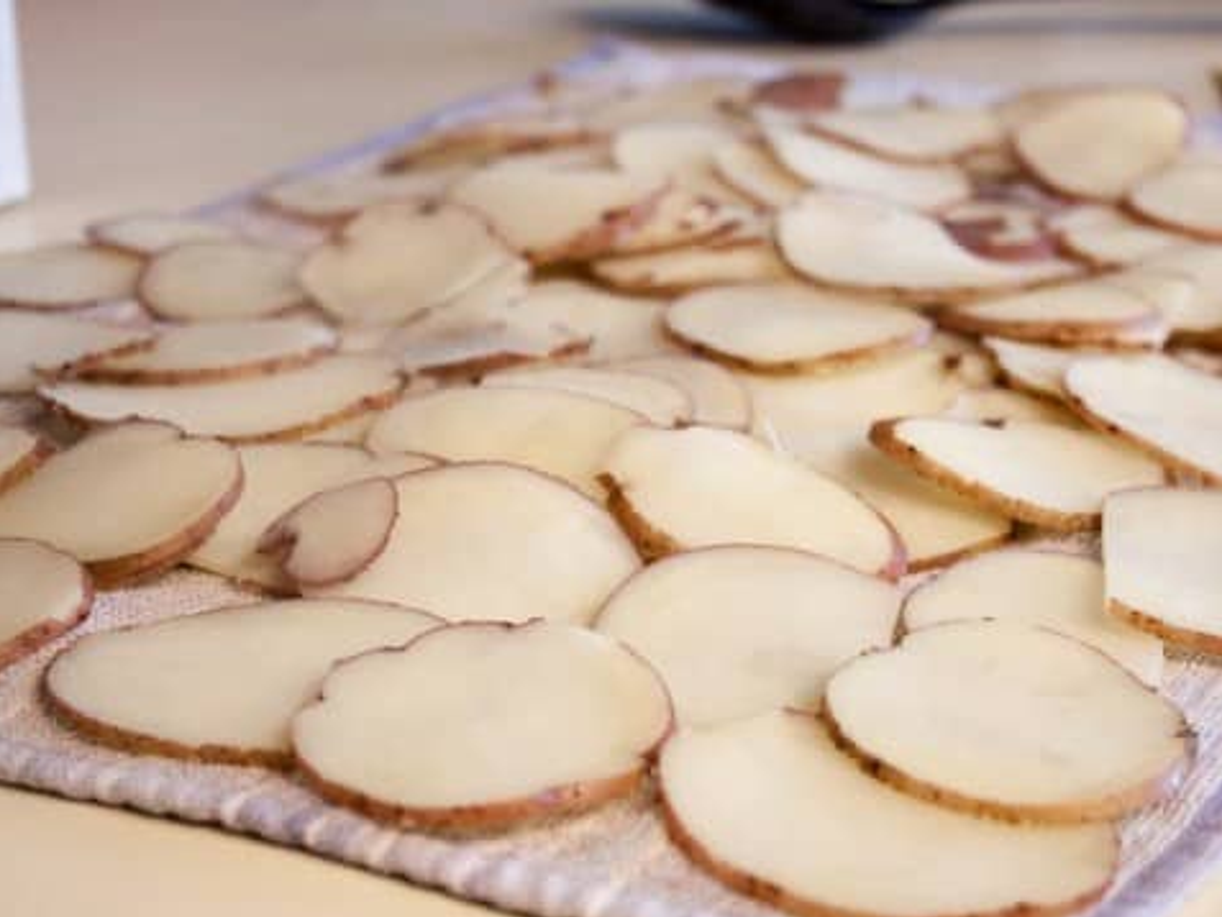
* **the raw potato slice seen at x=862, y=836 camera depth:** 21.6in
